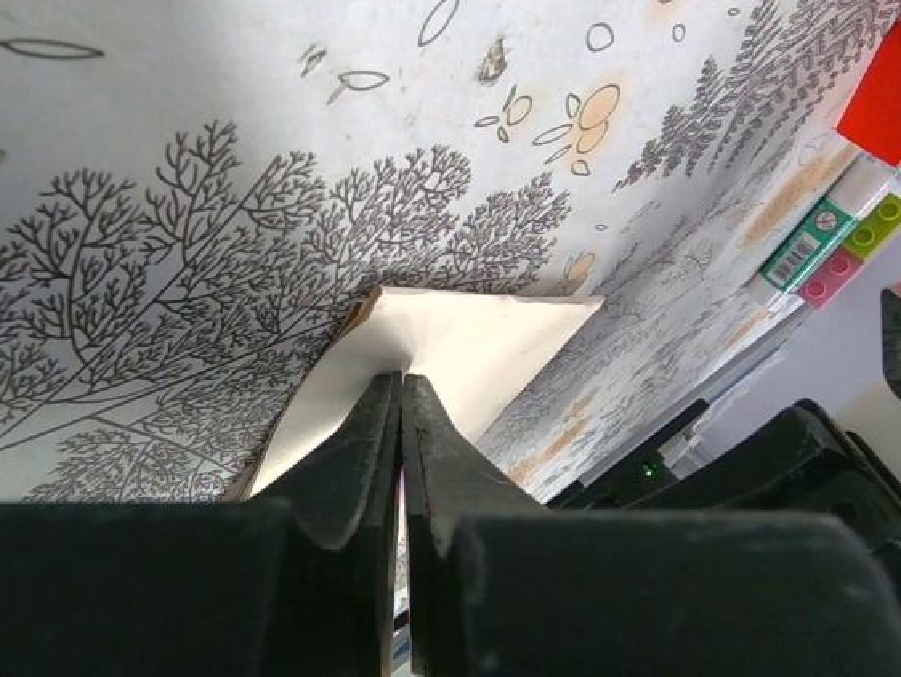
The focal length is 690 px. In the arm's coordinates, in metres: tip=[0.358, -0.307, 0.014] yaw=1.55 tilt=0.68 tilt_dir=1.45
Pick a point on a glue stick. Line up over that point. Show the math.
Glue stick: pixel (860, 188)
Where the gripper would land: (389, 377)
Error right in the image ~ 0.264 m
Error up in the image ~ -0.092 m (measured in the arm's xy plane; from this camera angle, the point appears above the landing spot)
Image right, in the arm's axes = (cos(yaw), sin(yaw)) = (cos(1.55), sin(1.55)) = (0.021, 1.000)
Image up, in the arm's axes = (-sin(yaw), cos(yaw)) = (-1.000, 0.021)
Move = error right * image right + error up * image up = 0.264 * (0.021, 1.000) + (-0.092) * (-1.000, 0.021) = (0.098, 0.262) m
Target = tip + move = (0.358, -0.307) + (0.098, 0.262) = (0.456, -0.045) m
Distance to move = sqrt(0.098**2 + 0.262**2) = 0.280 m
Lined up already (within 0.02 m)? 0.280 >= 0.02, so no
